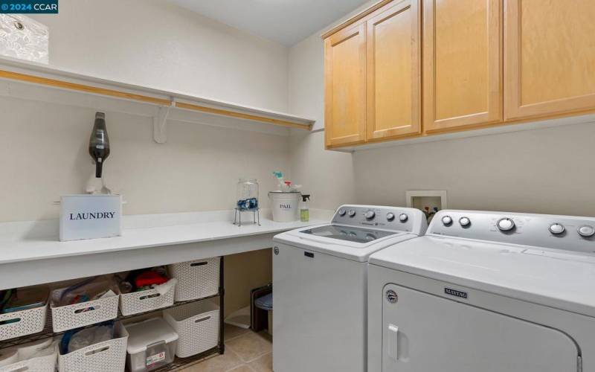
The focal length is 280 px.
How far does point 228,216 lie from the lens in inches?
99.3

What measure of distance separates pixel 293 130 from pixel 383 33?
1.39m

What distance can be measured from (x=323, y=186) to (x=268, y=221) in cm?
61

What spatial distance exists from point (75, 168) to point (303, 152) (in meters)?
1.84

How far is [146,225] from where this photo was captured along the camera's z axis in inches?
82.0

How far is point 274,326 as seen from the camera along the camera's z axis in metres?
1.67

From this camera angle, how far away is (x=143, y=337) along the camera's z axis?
5.88 ft

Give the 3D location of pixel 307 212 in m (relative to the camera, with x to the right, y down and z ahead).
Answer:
(0.09, 0.23, 2.46)

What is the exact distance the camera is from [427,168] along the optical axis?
1.88 metres

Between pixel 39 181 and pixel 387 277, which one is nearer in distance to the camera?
pixel 387 277

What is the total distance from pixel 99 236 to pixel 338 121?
170 centimetres

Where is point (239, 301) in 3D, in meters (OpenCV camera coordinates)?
(-0.54, 1.08, 2.57)

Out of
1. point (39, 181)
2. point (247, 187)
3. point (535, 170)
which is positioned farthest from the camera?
point (247, 187)

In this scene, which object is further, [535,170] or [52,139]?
[52,139]

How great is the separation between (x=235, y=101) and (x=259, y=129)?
0.35 metres

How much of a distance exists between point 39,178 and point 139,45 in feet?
3.81

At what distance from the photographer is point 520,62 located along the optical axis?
1.21 m

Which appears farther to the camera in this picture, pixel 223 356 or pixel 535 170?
pixel 223 356

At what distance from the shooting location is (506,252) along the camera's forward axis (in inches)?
44.8

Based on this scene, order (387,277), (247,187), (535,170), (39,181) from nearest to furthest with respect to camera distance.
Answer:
1. (387,277)
2. (535,170)
3. (39,181)
4. (247,187)

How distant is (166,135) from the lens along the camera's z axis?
7.25ft

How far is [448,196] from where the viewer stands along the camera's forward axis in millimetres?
1766

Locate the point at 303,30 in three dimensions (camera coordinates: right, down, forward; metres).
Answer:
(0.06, -1.48, 2.64)
